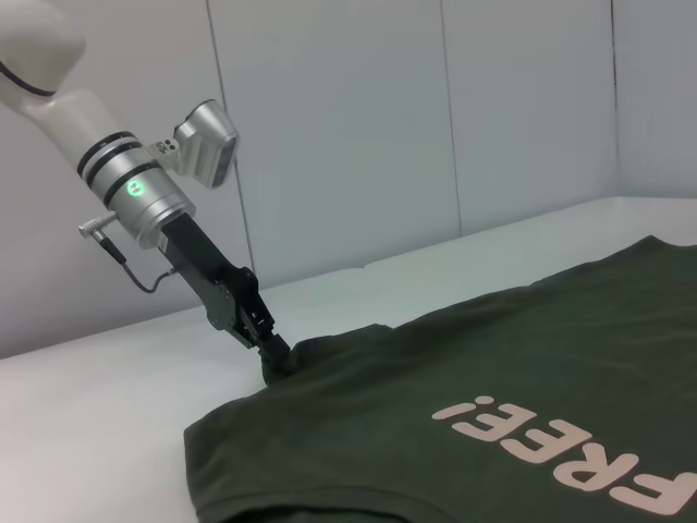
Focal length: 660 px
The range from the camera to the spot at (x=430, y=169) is 1092 mm.
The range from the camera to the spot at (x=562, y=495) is 357 mm.
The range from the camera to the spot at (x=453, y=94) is 1098 mm.
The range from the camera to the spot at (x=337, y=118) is 994 mm.
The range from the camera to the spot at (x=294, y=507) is 374 mm.
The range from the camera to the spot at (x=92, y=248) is 844 mm.
